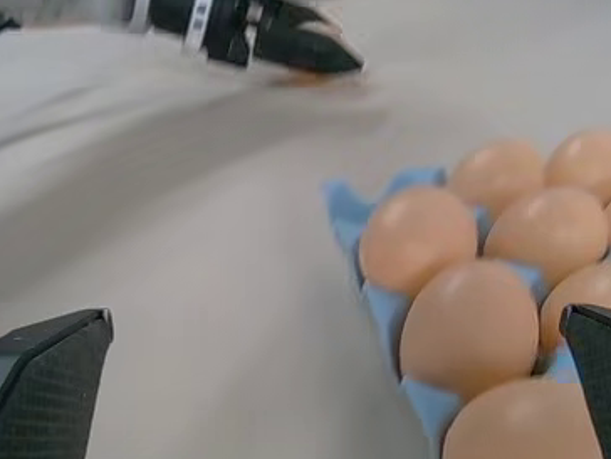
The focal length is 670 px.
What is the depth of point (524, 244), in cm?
24.2
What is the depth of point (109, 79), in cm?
50.8
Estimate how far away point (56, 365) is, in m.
0.080
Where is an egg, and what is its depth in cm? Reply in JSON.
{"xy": [470, 333], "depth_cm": 19.6}
